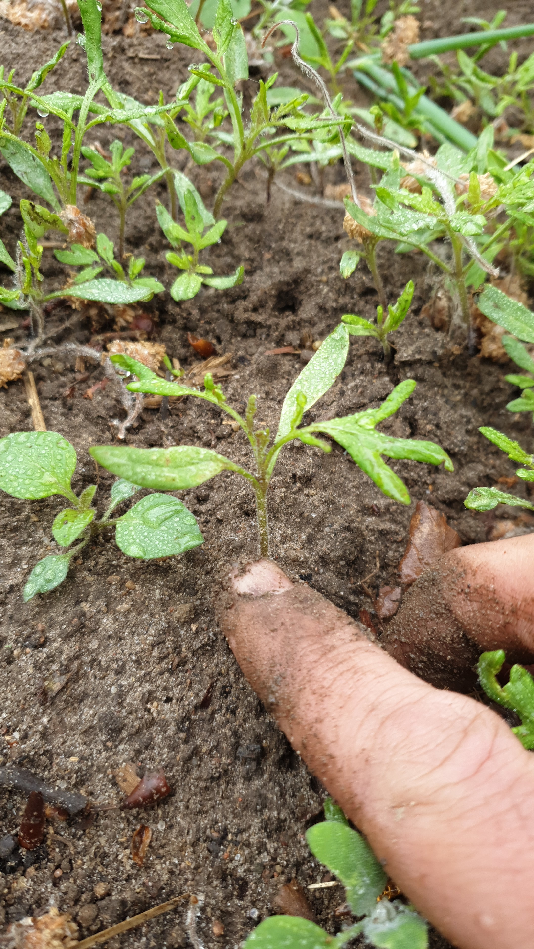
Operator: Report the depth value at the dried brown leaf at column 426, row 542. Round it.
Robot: 5 inches.
